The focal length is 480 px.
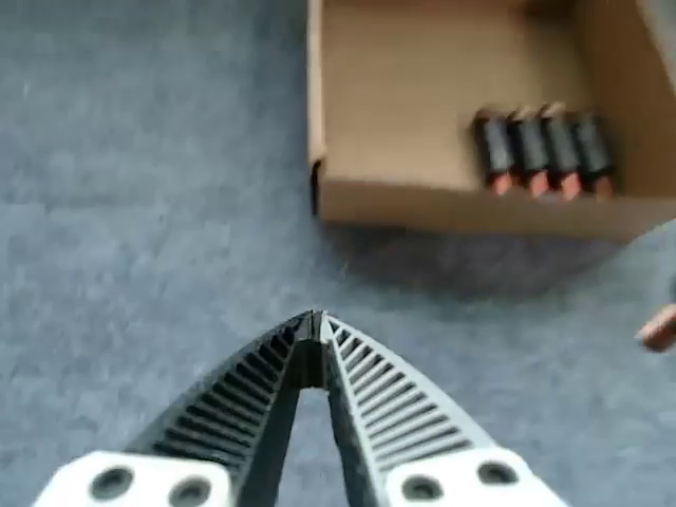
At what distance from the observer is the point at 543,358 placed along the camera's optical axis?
0.227 metres

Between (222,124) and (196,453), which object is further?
(222,124)

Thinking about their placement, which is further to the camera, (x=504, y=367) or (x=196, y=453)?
(x=504, y=367)

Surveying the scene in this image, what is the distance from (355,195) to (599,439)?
0.159 metres

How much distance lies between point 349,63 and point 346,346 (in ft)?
0.678

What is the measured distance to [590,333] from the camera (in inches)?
9.18

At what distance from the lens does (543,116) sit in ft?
0.875

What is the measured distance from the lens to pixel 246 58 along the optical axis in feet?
0.854

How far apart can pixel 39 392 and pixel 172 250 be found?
81mm

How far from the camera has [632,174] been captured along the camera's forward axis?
0.252 meters

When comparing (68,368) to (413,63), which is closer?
(68,368)

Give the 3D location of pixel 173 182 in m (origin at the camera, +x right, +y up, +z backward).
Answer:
(-0.076, 0.032, -0.234)

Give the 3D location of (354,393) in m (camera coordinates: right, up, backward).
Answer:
(0.005, -0.029, -0.095)

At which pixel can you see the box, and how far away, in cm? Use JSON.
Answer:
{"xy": [359, 202], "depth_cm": 22.3}

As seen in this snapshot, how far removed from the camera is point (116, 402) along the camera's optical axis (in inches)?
8.06

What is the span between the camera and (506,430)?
217 mm

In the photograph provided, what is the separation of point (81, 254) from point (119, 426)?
0.079 m

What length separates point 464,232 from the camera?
0.791 feet
